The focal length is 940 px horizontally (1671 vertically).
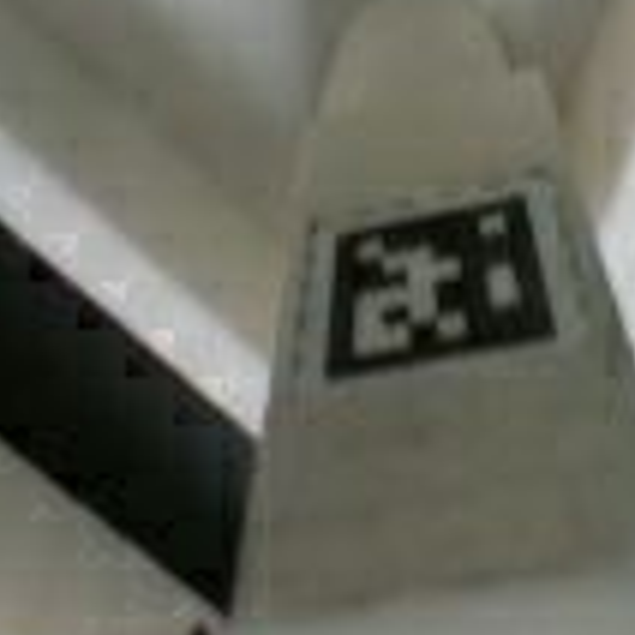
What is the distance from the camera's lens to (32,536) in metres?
0.16

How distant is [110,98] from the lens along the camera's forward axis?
0.488ft

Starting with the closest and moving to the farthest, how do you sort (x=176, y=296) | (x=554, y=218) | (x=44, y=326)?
1. (x=554, y=218)
2. (x=176, y=296)
3. (x=44, y=326)

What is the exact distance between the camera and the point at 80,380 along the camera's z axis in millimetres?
165

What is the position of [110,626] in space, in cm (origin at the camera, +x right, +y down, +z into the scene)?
(-3.3, 2.8, 15.7)

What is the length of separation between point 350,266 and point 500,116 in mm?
24

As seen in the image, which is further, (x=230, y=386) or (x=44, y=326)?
(x=44, y=326)

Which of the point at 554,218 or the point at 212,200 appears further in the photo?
the point at 212,200

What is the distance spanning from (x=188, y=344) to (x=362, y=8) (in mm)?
40

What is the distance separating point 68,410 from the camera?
0.17m

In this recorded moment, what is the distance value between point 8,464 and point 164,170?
1.52 inches

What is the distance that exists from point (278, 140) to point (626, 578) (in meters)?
0.10

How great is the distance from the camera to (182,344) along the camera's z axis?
5.41 inches

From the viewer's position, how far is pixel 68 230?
0.435ft

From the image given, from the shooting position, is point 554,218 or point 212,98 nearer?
point 554,218

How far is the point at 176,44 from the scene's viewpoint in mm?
149

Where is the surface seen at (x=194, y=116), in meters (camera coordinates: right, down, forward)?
(-0.020, -0.018, 0.151)

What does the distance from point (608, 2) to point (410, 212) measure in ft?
0.21

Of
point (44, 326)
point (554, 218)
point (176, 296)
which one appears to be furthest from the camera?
point (44, 326)

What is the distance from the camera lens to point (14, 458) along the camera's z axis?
0.16m

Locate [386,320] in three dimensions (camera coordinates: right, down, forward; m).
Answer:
(0.006, 0.000, 0.086)

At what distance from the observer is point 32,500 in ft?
0.52
